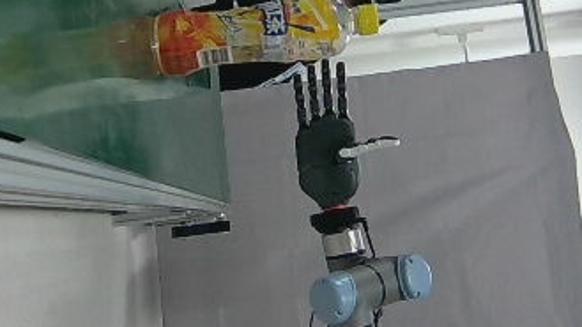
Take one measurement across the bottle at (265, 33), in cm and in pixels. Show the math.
Actual span ≈ 6.1 cm
Opposite edges: (262, 3), (268, 61)
Apparent span = sqrt((268 - 262)^2 + (61 - 3)^2) = 58 px
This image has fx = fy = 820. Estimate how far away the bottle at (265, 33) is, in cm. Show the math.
Depth = focal length * actual span / apparent span = 820 * 6.1 / 58 = 86.2 cm
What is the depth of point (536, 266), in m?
1.76
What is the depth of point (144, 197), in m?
0.65
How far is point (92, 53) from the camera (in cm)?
50.3
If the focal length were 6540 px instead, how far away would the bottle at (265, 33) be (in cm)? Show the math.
Depth = focal length * actual span / apparent span = 6540 * 6.1 / 58 = 687.8 cm
